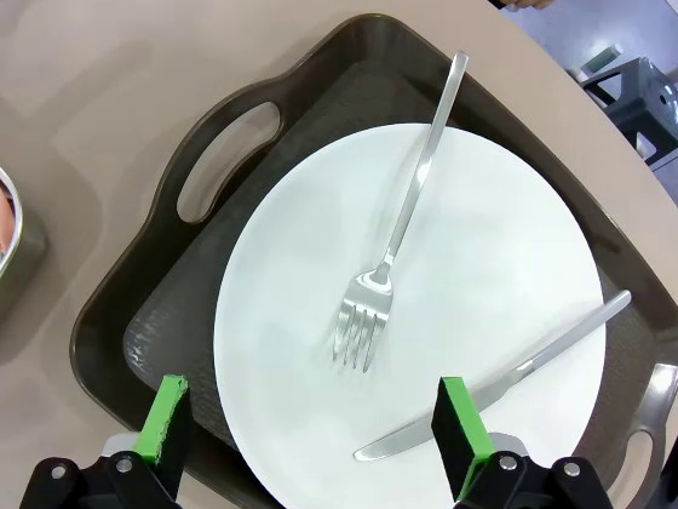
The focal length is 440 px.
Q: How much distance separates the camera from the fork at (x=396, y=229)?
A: It's about 24.5 centimetres away.
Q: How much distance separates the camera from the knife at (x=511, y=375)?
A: It's about 25.2 centimetres away.
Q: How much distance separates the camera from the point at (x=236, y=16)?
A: It's about 26.4 centimetres away.
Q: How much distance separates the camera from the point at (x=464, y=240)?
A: It's about 25.8 centimetres away.
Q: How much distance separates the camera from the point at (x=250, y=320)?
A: It's about 21.8 centimetres away.
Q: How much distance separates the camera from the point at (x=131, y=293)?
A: It's about 21.5 centimetres away.
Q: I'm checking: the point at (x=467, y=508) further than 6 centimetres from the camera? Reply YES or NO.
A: YES
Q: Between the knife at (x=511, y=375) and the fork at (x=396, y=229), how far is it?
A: About 11.6 centimetres, straight-line.
